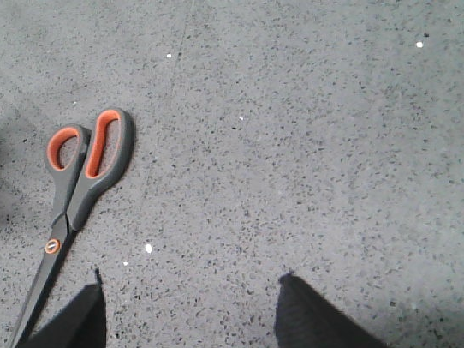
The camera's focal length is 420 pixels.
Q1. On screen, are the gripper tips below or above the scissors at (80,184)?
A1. Below

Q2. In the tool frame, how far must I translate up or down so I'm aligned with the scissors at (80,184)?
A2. 29 mm down

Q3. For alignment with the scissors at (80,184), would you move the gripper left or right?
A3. Left

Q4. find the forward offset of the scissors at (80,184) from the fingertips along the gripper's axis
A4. 194 mm

